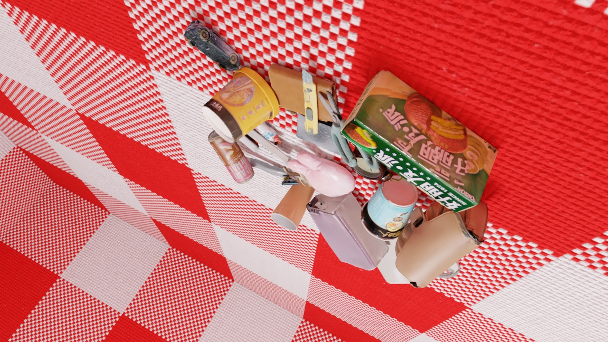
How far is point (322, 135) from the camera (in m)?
0.90
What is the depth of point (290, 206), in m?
1.10
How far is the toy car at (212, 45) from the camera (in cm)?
83.3
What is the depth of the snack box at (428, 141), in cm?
70.2
